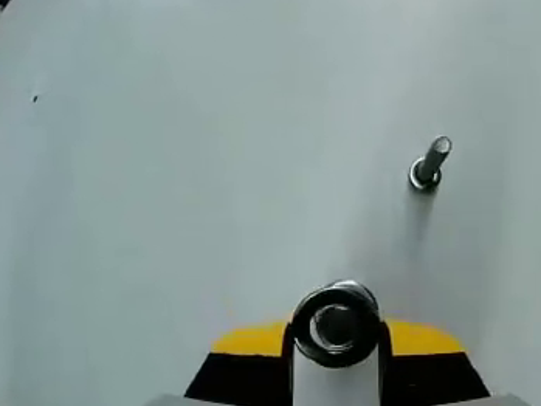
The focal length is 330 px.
depth of the washer @ 335,326
Tell me briefly.
Answer: 12.8 centimeters or so.
Under 80 centimeters from the camera, the surface at 72,20?
Answer: Yes
Guess how far the surface at 172,285 is from the lens. Answer in a sentence.
Answer: The camera is 22.2 centimeters from the surface at 172,285.
Of the two, the surface at 422,276 and the surface at 425,56, which one is farther back? Tell me briefly.
Answer: Looks like the surface at 425,56.
Can you tell how far the surface at 481,44 is from the camera? Answer in a sentence.
Answer: That's 19.5 centimeters.
Say the depth of the surface at 530,41. Tell me briefly.
Answer: About 18.3 centimeters.
Estimate how far the washer @ 335,326 lies from the surface at 422,276 in the physical scene. Tell me briefly.
Answer: About 8.1 centimeters apart.
distance camera the surface at 72,196
Tell me briefly.
Answer: 27.2 centimeters, roughly.
